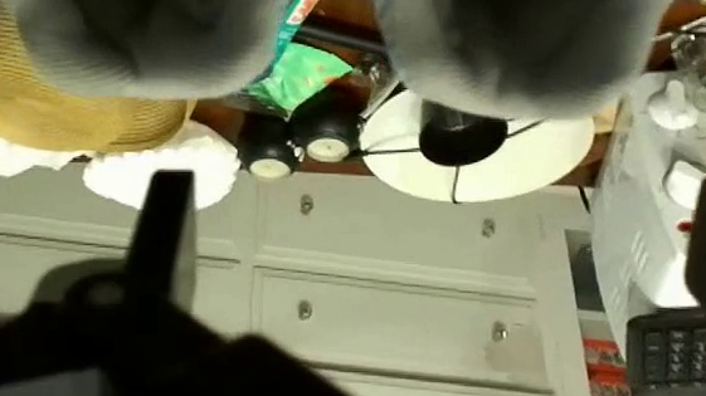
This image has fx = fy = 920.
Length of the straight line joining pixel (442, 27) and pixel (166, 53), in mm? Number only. 56
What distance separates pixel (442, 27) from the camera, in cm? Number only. 19
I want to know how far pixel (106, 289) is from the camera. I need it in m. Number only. 0.11
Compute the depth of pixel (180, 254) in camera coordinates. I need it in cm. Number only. 13
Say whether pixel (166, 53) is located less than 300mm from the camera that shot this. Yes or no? Yes.
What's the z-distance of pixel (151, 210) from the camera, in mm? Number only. 138
